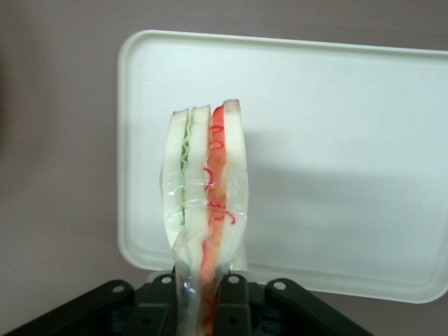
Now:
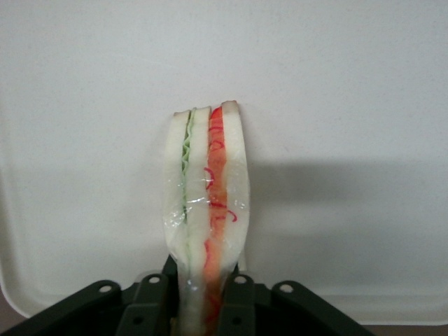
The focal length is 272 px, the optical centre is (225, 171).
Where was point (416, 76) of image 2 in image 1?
[426, 135]
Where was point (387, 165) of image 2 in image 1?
[398, 192]
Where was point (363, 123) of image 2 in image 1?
[386, 162]
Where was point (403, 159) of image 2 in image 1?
[409, 189]
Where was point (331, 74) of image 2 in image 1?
[369, 127]
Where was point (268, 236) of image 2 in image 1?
[308, 229]
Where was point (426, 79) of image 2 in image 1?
[433, 138]
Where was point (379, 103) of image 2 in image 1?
[398, 150]
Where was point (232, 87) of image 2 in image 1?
[301, 127]
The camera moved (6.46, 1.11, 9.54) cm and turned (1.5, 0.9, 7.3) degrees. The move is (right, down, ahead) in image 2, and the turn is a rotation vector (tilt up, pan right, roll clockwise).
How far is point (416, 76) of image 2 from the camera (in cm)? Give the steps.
Same point in image 1: (426, 135)
Lens distortion: small
With the camera's turn undone = (426, 135) rotated by (-1.5, -0.9, -7.3) degrees = (413, 118)
Shift in y = 118 - 76 = 42 px
Pixels from centre = 118 - 171 = -53 px
Depth = (focal length * move down - pixels from centre * move ahead) / shift = (272 * 1.11 - (-53) * 9.54) / 42 = (301.92 - (-505.62)) / 42 = 807.54 / 42 = 19.2 cm
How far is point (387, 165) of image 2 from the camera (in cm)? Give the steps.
Same point in image 1: (398, 192)
Lens distortion: small
With the camera's turn undone = (398, 192) rotated by (-1.5, -0.9, -7.3) degrees = (394, 177)
Shift in y = 177 - 165 = 12 px
Pixels from centre = 177 - 171 = 6 px
Depth = (focal length * move down - pixels from centre * move ahead) / shift = (272 * 1.11 - 6 * 9.54) / 12 = (301.92 - 57.24) / 12 = 244.68 / 12 = 20.4 cm
